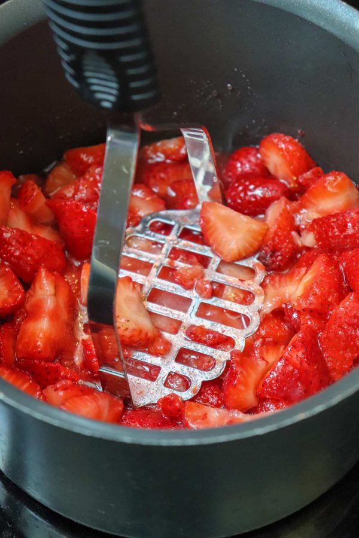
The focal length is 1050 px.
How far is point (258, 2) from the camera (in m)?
0.424
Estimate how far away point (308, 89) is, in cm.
44.6
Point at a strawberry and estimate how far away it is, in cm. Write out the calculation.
Location: (47, 318)
Endpoints: (40, 360), (54, 273)
Size in the image = √((54 - 40)² + (360 - 273)²) = 88 px
Physical size ≈ 3.4 cm
Depth = focal length · physical size / size in the image = 1050 · 3.4 / 88 = 40.6 cm
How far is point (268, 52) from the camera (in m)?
0.442
